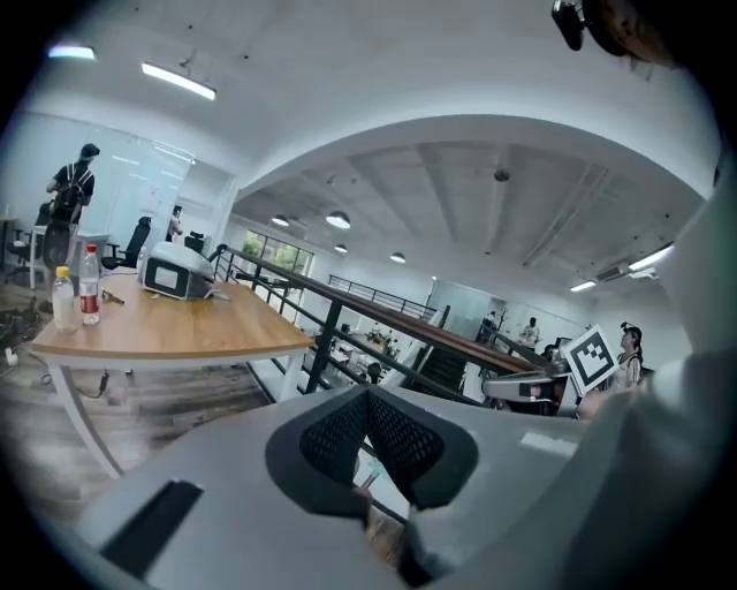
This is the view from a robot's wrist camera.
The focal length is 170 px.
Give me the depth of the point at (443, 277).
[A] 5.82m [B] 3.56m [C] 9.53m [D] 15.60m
[A] 5.82m
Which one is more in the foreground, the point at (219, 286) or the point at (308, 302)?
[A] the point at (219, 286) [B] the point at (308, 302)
[A] the point at (219, 286)
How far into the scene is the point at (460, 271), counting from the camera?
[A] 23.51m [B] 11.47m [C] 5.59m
[C] 5.59m
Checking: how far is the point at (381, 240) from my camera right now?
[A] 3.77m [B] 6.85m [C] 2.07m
[B] 6.85m
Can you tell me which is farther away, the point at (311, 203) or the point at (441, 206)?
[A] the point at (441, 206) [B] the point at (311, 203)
[B] the point at (311, 203)
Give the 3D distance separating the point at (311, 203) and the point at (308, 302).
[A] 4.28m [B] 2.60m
[A] 4.28m
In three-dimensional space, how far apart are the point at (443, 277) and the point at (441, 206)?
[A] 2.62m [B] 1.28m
[A] 2.62m
